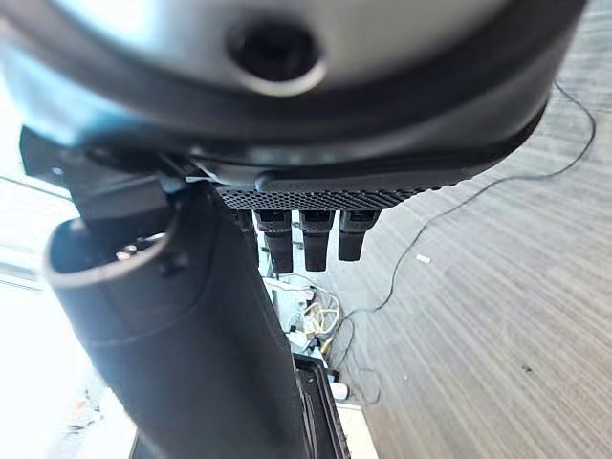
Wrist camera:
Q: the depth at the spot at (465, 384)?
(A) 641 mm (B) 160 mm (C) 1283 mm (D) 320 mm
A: A
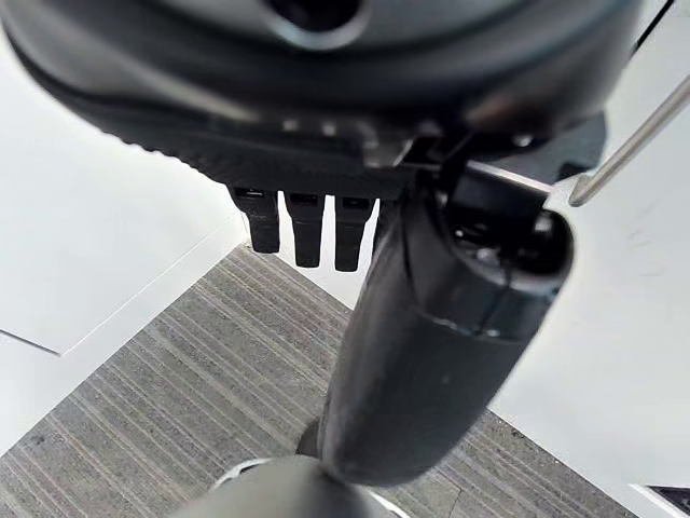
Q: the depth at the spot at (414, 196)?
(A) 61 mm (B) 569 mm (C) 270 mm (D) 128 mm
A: A
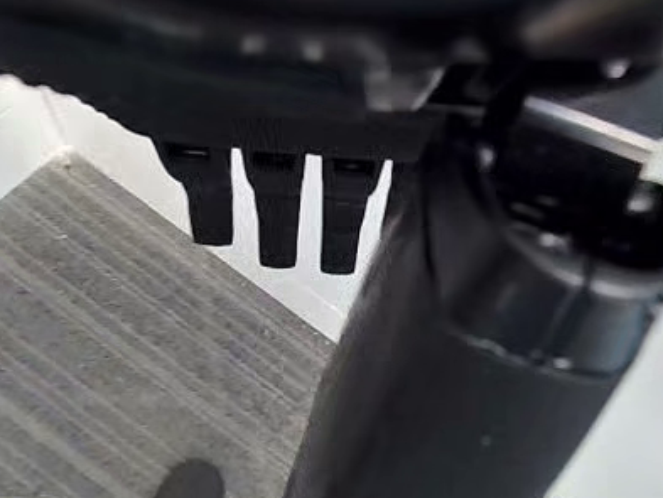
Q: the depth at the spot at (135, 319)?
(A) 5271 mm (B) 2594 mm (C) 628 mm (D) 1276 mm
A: C
